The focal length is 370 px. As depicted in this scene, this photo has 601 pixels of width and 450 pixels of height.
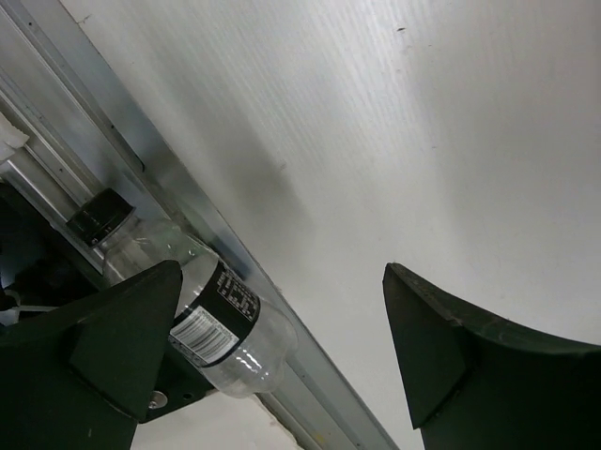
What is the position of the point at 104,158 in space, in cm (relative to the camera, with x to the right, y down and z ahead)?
(-10.8, -4.0, 20.9)

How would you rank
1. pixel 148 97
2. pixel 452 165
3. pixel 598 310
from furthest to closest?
pixel 598 310
pixel 452 165
pixel 148 97

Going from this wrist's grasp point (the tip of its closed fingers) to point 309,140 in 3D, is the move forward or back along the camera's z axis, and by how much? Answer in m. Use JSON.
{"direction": "forward", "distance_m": 0.049}

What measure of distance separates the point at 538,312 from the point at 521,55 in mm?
189

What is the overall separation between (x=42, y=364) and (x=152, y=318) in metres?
0.052

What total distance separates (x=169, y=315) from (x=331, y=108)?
0.420 feet

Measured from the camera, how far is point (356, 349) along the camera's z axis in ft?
0.913

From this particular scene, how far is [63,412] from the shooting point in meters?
0.077

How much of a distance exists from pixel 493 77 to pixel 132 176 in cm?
20.6

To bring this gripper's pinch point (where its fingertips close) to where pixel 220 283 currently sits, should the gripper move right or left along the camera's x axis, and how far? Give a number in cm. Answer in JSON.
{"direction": "left", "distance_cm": 3.6}

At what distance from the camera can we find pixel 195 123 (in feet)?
0.621

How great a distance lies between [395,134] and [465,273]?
11.4cm

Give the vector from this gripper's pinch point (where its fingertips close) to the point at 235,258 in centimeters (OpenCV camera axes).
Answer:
(-3.2, 0.2, 8.6)

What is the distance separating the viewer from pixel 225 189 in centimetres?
20.9

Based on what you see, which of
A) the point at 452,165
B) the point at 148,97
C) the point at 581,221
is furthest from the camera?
the point at 581,221

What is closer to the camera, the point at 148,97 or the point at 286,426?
the point at 148,97

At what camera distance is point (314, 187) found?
21.2 centimetres

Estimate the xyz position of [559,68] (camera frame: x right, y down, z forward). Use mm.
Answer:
(139, -84, 191)

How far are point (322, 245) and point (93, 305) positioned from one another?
0.502 feet

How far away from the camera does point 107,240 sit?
0.193m

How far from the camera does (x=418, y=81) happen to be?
0.618 feet

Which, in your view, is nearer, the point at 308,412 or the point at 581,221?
the point at 581,221

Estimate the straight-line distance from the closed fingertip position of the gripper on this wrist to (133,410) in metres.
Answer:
0.070

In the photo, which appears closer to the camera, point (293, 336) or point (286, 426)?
point (293, 336)

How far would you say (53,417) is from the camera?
0.074 metres

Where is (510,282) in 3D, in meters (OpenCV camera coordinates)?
(0.154, 0.038, 0.259)

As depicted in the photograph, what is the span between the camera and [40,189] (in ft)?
0.658
